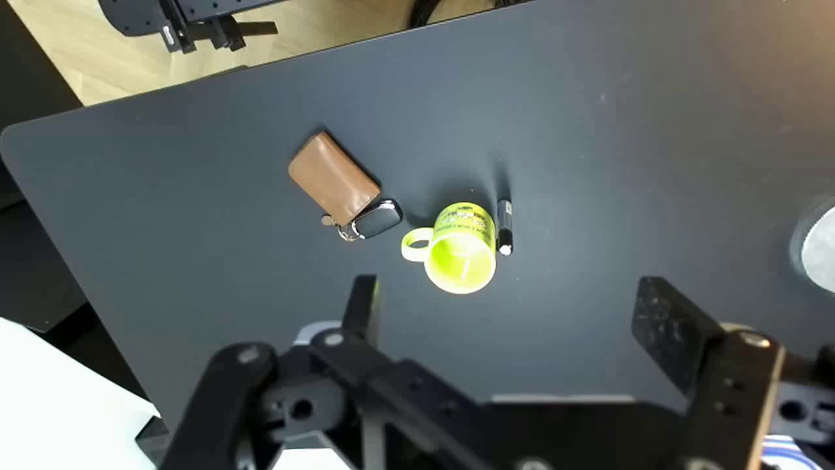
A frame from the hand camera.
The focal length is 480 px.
Can I get the width of the brown wallet at (x=326, y=172)? 7.6 cm
how far is the brown wallet at (x=326, y=172) from the mug at (x=456, y=256) in real life 21.3 cm
Tell me how far into the scene the mug at (x=456, y=256) sits, measured from the camera. 67.4 cm
Work out how long the brown wallet at (x=326, y=172) is. 11.1 cm
Checking: how far is the brown wallet at (x=326, y=172) from my camera right now? 63.2 cm
